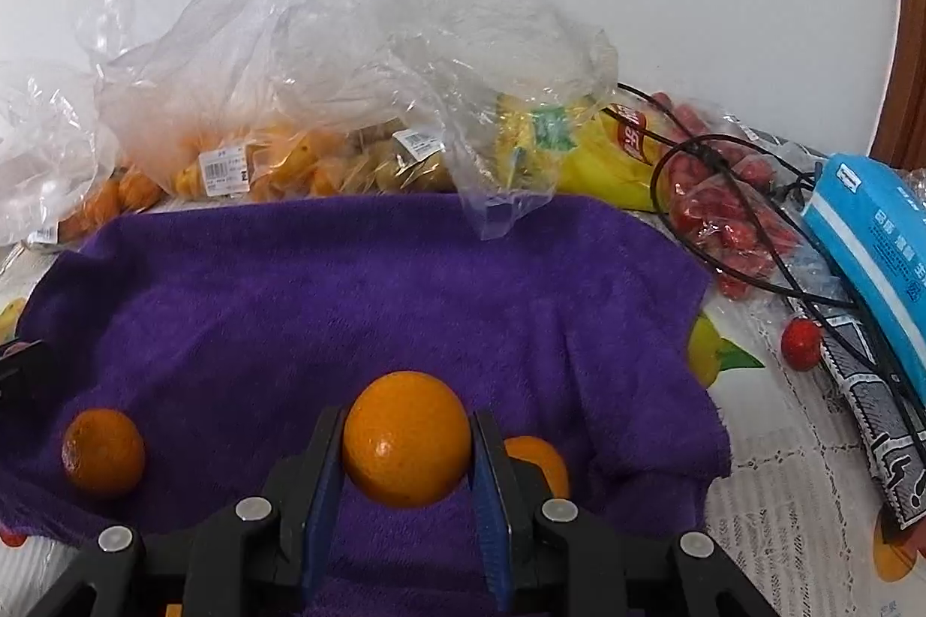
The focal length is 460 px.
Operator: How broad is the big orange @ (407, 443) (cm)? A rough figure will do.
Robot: Edge to edge, the big orange @ (407, 443) spans 3 cm.
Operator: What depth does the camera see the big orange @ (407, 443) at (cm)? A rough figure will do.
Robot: The depth of the big orange @ (407, 443) is 10 cm.
